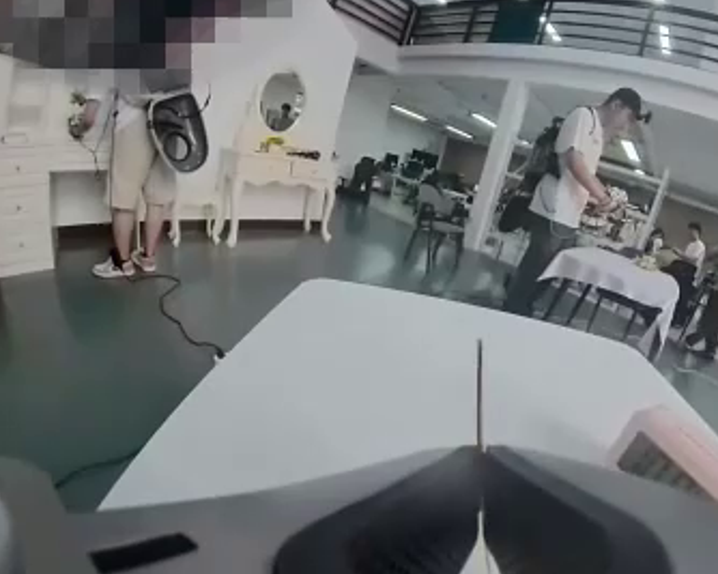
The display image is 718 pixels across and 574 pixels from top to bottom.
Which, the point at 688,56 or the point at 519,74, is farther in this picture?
the point at 519,74

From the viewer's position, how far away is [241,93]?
107.34 inches

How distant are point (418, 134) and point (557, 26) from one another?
3.437 meters

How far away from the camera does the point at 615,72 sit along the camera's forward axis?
235.8 cm

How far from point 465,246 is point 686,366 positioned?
3.095m

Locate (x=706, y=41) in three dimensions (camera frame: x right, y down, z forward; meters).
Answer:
(3.366, -2.811, 1.614)

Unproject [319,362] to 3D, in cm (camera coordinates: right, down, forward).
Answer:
(-4.4, 8.0, 35.9)

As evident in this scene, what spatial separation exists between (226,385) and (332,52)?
3.645 m

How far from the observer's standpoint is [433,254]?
11.214 feet

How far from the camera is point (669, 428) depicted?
17.1cm

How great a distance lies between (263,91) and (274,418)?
10.813 feet

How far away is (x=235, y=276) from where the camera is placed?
2.377 m

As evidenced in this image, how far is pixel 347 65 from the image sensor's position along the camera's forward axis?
316.8 cm

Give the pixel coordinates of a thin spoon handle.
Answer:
(480, 388)

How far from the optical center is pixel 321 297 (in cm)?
50.2

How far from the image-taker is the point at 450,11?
13.704ft

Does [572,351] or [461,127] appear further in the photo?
[461,127]

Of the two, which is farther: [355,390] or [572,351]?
[572,351]
